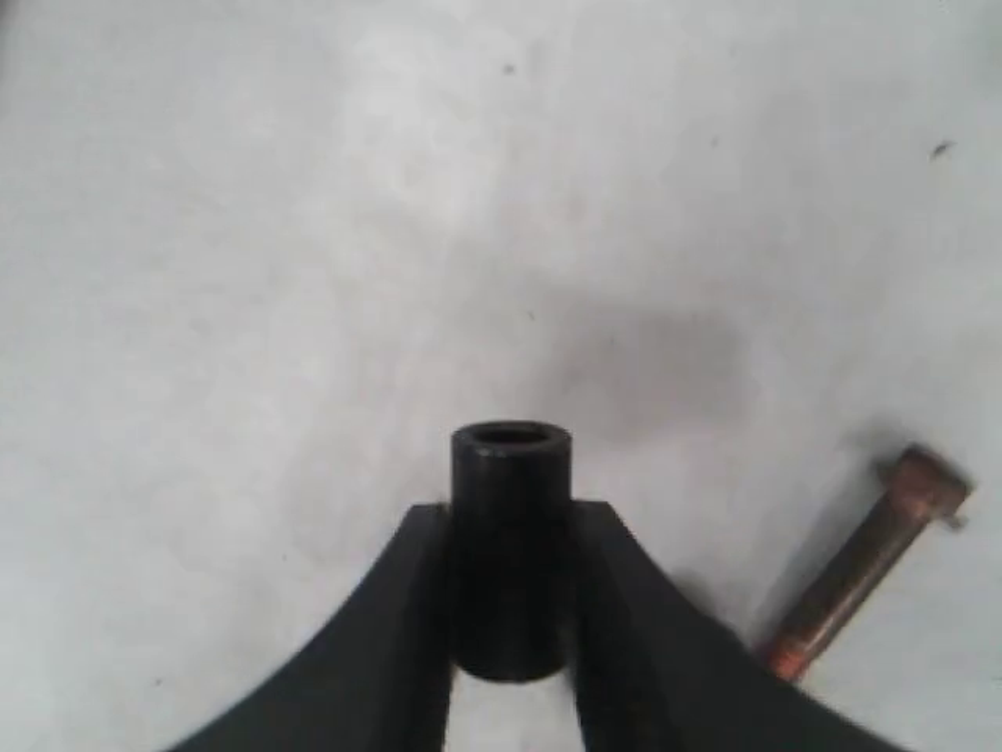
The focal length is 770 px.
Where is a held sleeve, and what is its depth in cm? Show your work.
Pixel: (514, 549)
Edge pixels: (511, 422), (511, 682)
Apparent size = 682 − 422 = 260 px
Physical size ≈ 3.8 cm
Depth = focal length × physical size ÷ apparent size = 770 × 3.8 ÷ 260 = 11.3 cm
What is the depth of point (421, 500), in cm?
20.1
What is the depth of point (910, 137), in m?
0.22
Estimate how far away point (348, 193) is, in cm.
20.7
